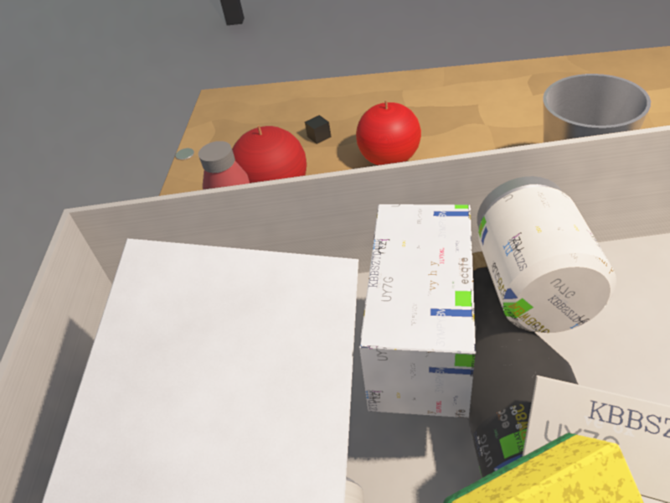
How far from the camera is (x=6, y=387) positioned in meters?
0.368

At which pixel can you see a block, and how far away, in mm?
(317,129), 698 mm

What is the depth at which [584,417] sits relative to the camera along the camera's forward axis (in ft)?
0.972

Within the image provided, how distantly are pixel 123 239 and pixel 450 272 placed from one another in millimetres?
287

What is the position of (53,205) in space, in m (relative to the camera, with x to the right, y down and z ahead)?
(-1.100, -0.178, 2.276)

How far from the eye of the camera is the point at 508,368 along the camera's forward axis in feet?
1.221

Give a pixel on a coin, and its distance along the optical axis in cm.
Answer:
(184,153), 72.8 cm

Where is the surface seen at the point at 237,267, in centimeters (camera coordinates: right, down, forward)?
(-6.2, 1.0, 37.1)

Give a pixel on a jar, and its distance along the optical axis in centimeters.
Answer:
(543, 256), 36.4 centimeters

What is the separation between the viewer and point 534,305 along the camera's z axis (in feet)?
1.251

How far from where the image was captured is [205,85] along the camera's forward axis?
280.2cm

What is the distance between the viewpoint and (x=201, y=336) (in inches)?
13.56

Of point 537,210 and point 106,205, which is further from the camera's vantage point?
point 106,205

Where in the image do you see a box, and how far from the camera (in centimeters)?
(420, 312), 35.0 centimeters

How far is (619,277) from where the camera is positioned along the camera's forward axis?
50.5cm

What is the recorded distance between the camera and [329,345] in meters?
0.346

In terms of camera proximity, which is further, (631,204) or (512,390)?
(631,204)

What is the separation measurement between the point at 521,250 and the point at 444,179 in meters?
0.116

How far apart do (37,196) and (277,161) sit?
2.084 meters

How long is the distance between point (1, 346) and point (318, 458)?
5.937 ft

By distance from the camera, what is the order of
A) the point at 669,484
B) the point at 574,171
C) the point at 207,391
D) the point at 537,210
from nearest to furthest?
1. the point at 669,484
2. the point at 207,391
3. the point at 537,210
4. the point at 574,171
